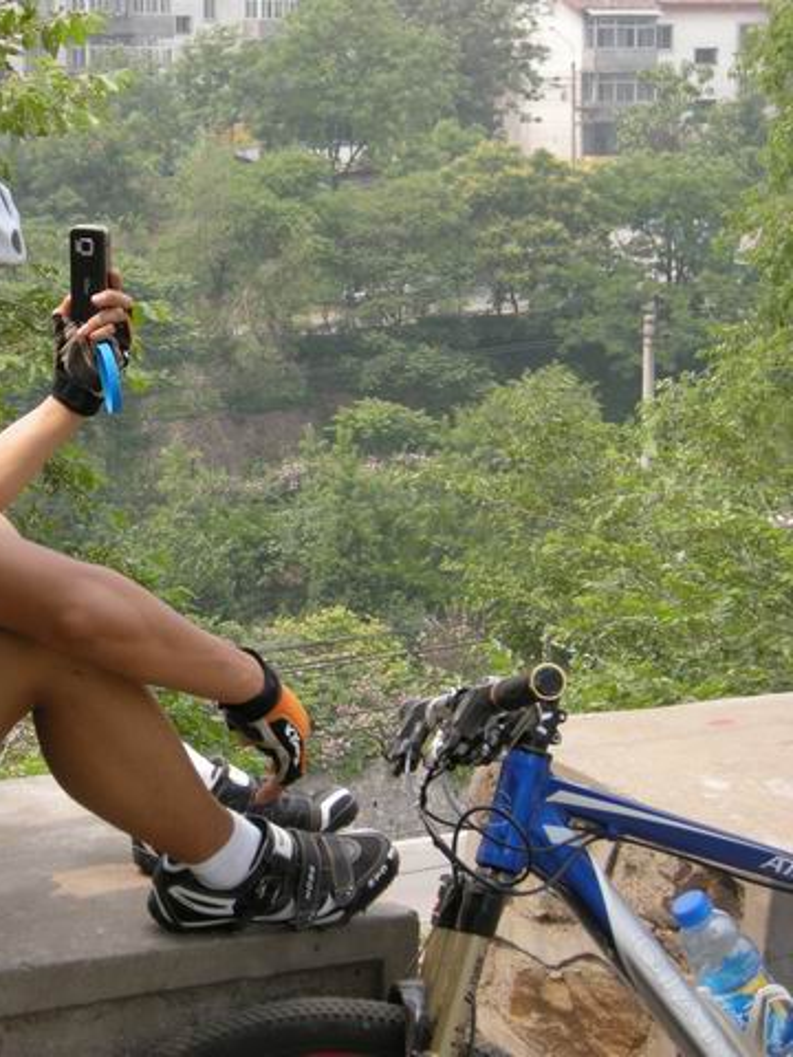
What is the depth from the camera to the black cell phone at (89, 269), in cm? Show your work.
Opposite edges: (86, 225), (85, 322)
Actual size across the line of sight ≈ 10.8 cm
Size in pixels = √((86 - 85)² + (322 - 225)²) = 97 px
Focal length ≈ 2440 px
Depth = focal length · actual size / size in pixels = 2440 · 10.8 / 97 = 271.7 cm
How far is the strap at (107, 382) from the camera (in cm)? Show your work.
Opposite edges: (104, 340), (116, 414)
Actual size across the line of sight ≈ 8.3 cm
Size in pixels = √((116 - 104)² + (414 - 340)²) = 75 px
Depth = focal length · actual size / size in pixels = 2440 · 8.3 / 75 = 270.0 cm
